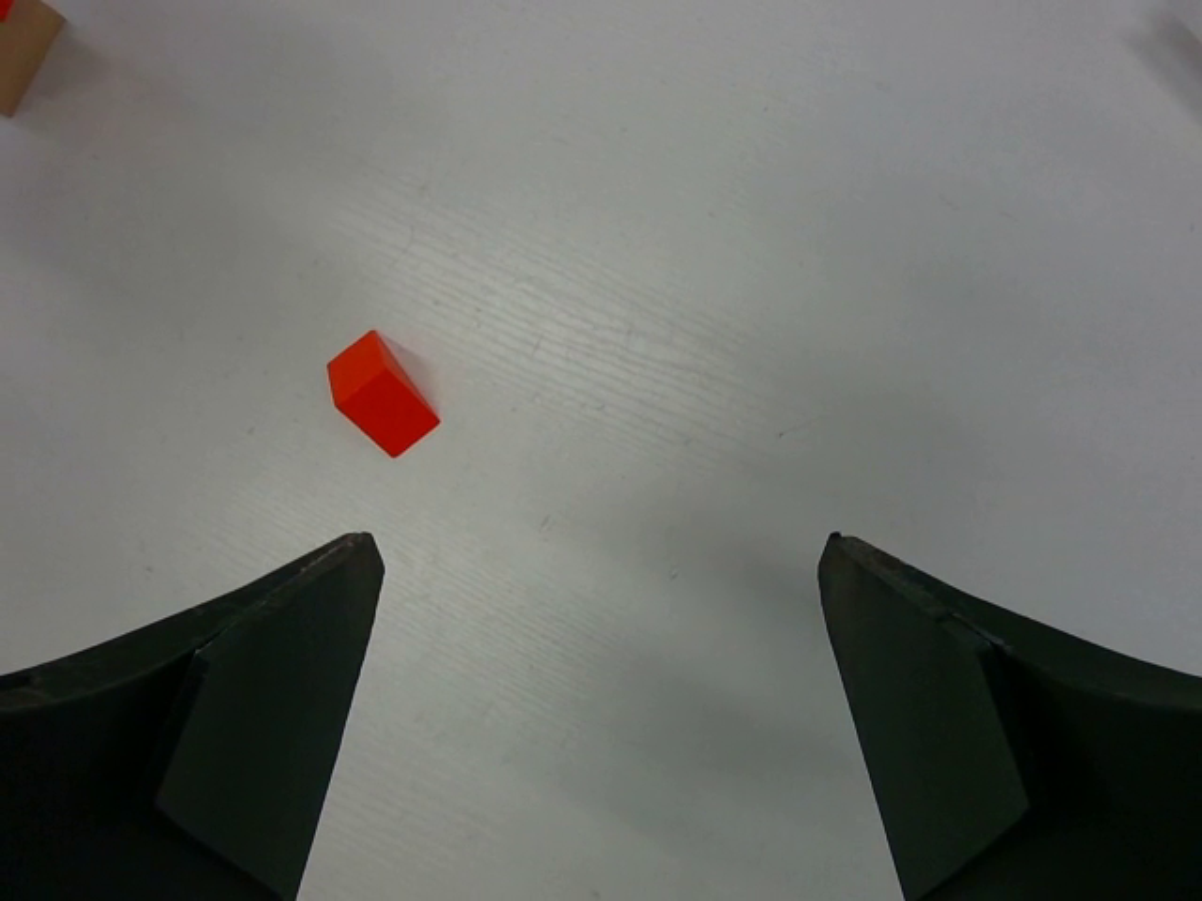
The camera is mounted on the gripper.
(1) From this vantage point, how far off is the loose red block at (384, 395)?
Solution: 0.282 m or so.
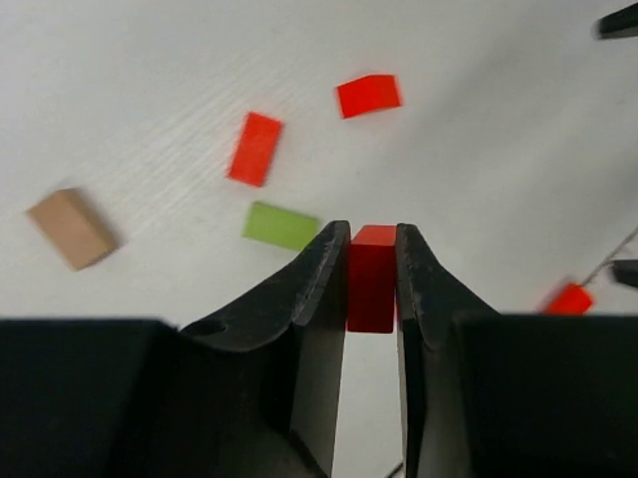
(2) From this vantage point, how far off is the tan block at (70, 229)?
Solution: 0.322 m or so.
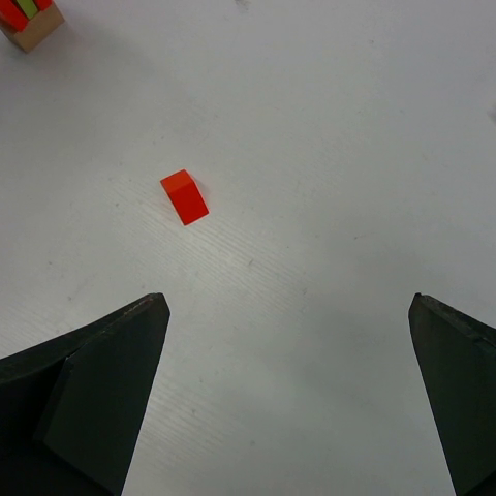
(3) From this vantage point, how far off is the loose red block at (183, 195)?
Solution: 0.346 m or so.
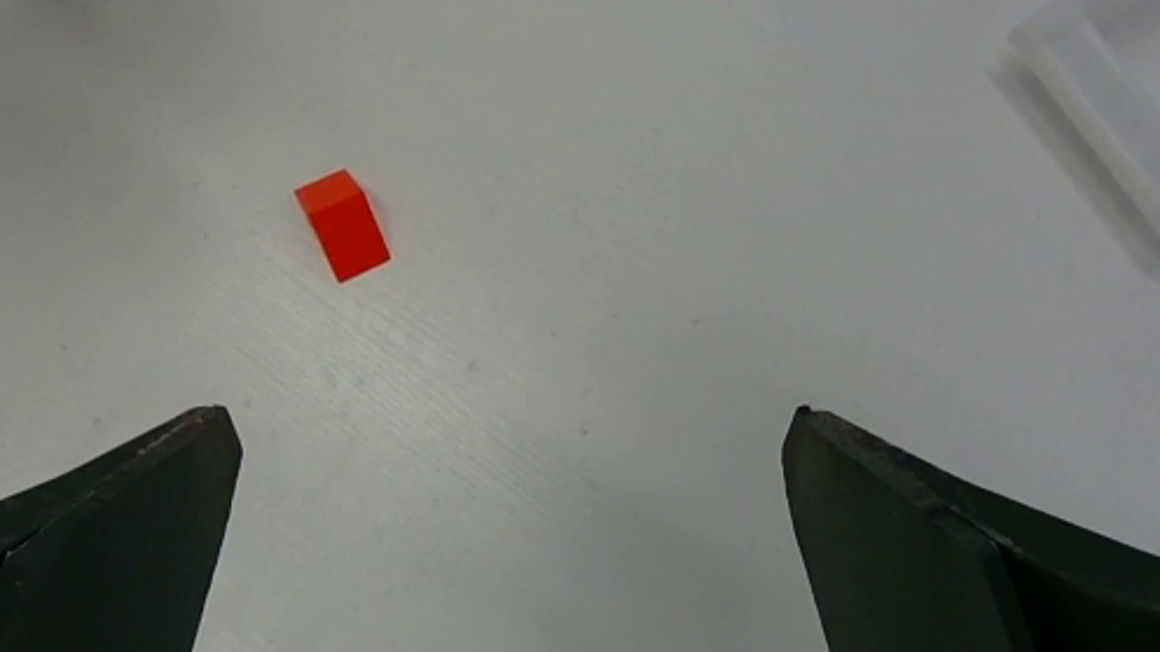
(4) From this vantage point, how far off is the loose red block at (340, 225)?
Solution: 0.384 m or so.
